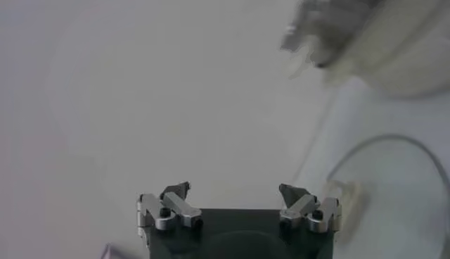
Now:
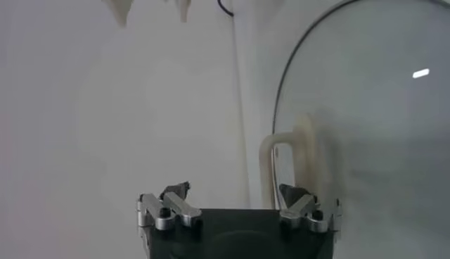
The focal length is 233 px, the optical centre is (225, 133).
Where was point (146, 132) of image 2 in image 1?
[227, 125]
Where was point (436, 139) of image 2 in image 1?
[401, 203]
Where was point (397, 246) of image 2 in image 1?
[367, 247]
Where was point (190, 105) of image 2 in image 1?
[264, 116]
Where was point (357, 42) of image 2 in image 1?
[388, 138]
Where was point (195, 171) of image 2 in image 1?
[251, 163]
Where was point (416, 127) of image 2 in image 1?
[396, 194]
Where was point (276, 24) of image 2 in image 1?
[349, 93]
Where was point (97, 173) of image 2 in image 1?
[186, 141]
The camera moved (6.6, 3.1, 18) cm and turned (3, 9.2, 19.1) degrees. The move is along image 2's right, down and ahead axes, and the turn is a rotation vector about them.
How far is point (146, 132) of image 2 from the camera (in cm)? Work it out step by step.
Same point in image 1: (227, 125)
Lens distortion: small
With the camera's turn undone = (227, 125) rotated by (-3, -9.2, -19.1) degrees = (189, 143)
Disparity in x = 189 − 146 = 43 px
Pixels from centre = 189 − 225 = -36 px
Depth = (focal length × move right − pixels from centre × move ahead) ÷ disparity = (233 × 6.6 − (-36) × 18) ÷ 43 = (1537.8 − (-648)) ÷ 43 = 2185.8 ÷ 43 = 50.8 cm
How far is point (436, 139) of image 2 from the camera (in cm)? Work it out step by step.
Same point in image 1: (401, 203)
Lens distortion: small
With the camera's turn undone = (401, 203) rotated by (-3, -9.2, -19.1) degrees = (363, 158)
Disparity in x = 363 − 436 = -73 px
Pixels from centre = 363 − 225 = 138 px
Depth = (focal length × move right − pixels from centre × move ahead) ÷ disparity = (233 × 6.6 − 138 × 18) ÷ (-73) = (1537.8 − 2484) ÷ (-73) = -946.2 ÷ (-73) = 13.0 cm
